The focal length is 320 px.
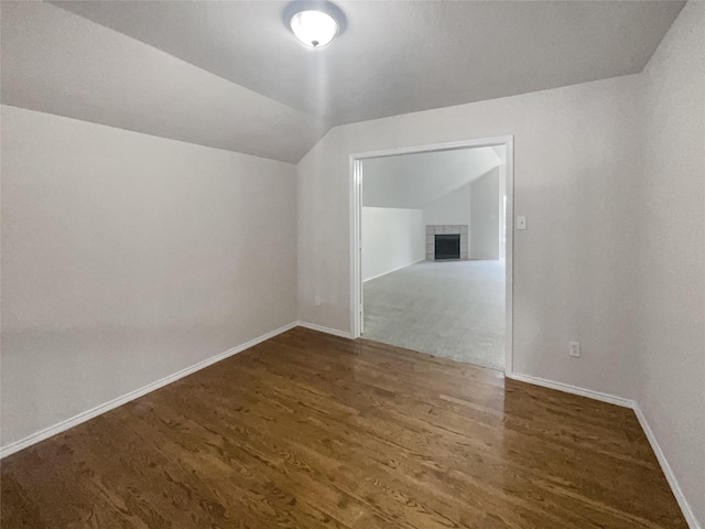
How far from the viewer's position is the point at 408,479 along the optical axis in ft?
5.38

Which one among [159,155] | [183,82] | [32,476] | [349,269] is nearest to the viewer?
[32,476]

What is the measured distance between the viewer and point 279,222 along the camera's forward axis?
3723 mm

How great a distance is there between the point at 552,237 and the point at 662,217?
738 mm

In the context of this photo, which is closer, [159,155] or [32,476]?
[32,476]

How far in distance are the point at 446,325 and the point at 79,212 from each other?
3.69 meters

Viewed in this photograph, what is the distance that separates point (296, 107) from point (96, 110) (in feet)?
4.81

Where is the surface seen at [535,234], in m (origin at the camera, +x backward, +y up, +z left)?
(-2.53, 0.24, -1.45)

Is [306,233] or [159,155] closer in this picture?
[159,155]

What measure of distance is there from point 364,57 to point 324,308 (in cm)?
262

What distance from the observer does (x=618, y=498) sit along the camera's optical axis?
1511mm

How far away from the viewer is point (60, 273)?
6.69 feet

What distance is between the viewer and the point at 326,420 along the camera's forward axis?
7.06 feet

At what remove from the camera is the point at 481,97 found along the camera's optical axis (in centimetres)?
260

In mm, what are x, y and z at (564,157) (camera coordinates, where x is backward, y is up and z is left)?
(-2375, 798, -1576)

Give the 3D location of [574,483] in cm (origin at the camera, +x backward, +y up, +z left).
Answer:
(-160, -110, -111)

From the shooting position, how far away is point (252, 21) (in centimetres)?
165

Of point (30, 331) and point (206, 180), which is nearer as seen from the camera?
point (30, 331)

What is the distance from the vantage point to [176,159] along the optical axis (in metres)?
2.65

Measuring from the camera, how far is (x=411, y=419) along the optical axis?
2.15 metres

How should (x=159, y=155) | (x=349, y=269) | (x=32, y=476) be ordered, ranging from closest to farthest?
1. (x=32, y=476)
2. (x=159, y=155)
3. (x=349, y=269)

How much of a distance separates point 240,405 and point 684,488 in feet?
8.18

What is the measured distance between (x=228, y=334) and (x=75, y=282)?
54.1 inches
